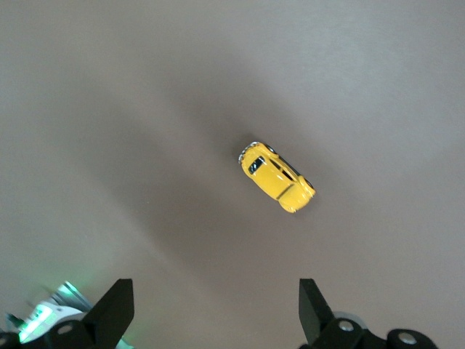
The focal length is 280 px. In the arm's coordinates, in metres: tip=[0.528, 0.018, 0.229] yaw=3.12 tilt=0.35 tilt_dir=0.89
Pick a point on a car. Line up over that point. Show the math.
Car: pixel (278, 177)
Going straight down, the gripper lands at: (261, 170)
Offset right in the picture ~ 0.021 m
Offset up in the picture ~ -0.008 m
Picture right, in the arm's axes = (cos(yaw), sin(yaw)) = (cos(3.12), sin(3.12)) = (-1.000, 0.022)
Picture up, in the arm's axes = (-sin(yaw), cos(yaw)) = (-0.022, -1.000)
Move = offset right * picture right + offset up * picture up = 0.021 * (-1.000, 0.022) + (-0.008) * (-0.022, -1.000) = (-0.021, 0.008) m
Target = tip + move = (0.528, 0.018) + (-0.021, 0.008) = (0.507, 0.026) m
Distance to move = sqrt((-0.021)**2 + 0.008**2) = 0.022 m
Already lined up (within 0.02 m)? 0.022 >= 0.02, so no
